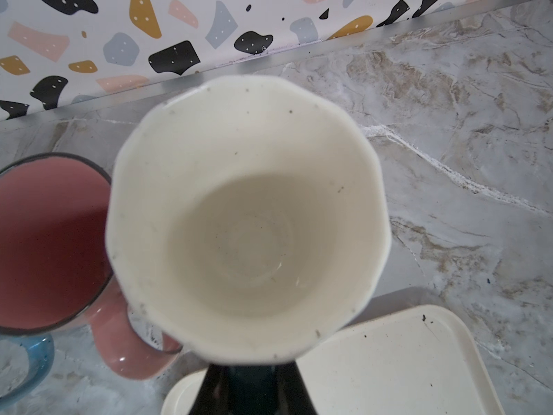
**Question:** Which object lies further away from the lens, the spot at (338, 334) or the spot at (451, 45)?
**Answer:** The spot at (451, 45)

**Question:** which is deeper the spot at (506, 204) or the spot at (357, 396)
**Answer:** The spot at (506, 204)

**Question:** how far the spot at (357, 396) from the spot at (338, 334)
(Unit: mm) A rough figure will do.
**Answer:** 47 mm

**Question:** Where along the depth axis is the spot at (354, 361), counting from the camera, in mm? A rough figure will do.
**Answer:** 205 mm

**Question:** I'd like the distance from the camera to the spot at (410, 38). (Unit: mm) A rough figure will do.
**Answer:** 316 mm

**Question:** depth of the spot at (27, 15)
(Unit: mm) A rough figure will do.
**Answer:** 199 mm

